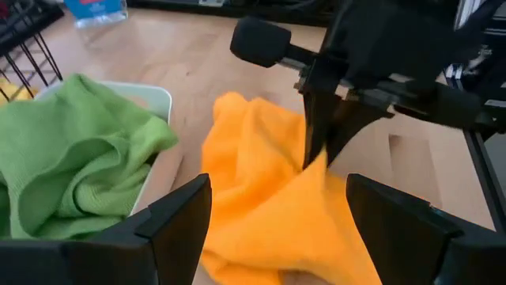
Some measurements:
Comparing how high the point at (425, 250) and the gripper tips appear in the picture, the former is lower.
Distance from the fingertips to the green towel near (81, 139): 180 millimeters.
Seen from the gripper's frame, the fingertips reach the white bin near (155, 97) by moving 112 millimeters left, 12 millimeters up and 163 millimeters forward.
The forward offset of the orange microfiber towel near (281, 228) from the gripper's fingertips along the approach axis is 84 millimeters.
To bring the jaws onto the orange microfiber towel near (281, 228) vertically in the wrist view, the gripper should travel 85 millimeters down.
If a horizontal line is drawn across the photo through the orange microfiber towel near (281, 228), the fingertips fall above it.
